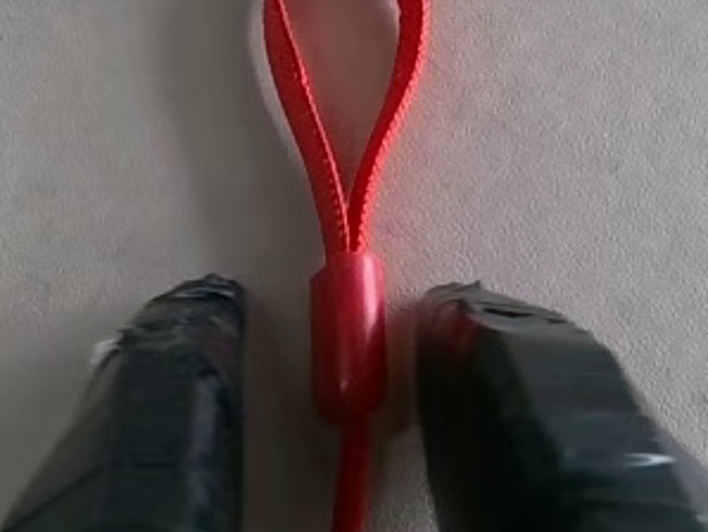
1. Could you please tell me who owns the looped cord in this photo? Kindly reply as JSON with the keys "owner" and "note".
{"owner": null, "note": "I can't tell who owns the cord from the photo."}
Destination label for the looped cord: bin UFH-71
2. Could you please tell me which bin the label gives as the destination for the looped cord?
The label gives the destination as bin UFH-71.
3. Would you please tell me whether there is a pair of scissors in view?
No, there isn't.
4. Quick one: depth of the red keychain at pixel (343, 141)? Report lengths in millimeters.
112
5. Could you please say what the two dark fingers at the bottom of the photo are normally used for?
They are normally used for gripping and picking up objects.
